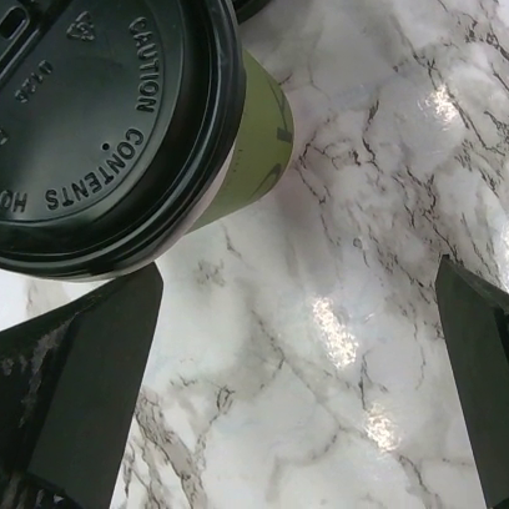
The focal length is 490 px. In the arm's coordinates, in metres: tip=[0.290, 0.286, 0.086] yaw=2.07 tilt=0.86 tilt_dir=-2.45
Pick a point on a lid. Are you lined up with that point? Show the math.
Lid: pixel (79, 87)
Spot straight below the gripper: (338, 250)
Offset right in the picture: about -0.034 m
Offset up in the picture: about 0.048 m
Picture right, in the arm's axes = (cos(yaw), sin(yaw)) = (cos(2.07), sin(2.07)) = (-0.479, 0.878)
Picture up, in the arm's axes = (-sin(yaw), cos(yaw)) = (-0.878, -0.479)
Move = offset right * picture right + offset up * picture up = -0.034 * (-0.479, 0.878) + 0.048 * (-0.878, -0.479) = (-0.026, -0.053) m
Target = tip + move = (0.290, 0.286) + (-0.026, -0.053) = (0.264, 0.233) m
Distance to move = sqrt((-0.026)^2 + (-0.053)^2) = 0.059 m
Lined up (within 0.02 m)? 0.059 >= 0.02, so no
